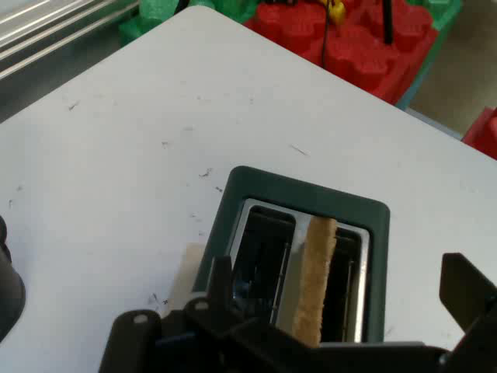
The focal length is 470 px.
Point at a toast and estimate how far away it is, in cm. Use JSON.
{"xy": [318, 275], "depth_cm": 24.8}
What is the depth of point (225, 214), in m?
0.327
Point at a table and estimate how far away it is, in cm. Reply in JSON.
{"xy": [156, 116], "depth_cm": 60.0}
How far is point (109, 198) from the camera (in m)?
0.514
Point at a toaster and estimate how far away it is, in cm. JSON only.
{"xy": [307, 195], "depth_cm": 34.1}
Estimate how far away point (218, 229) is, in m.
0.321
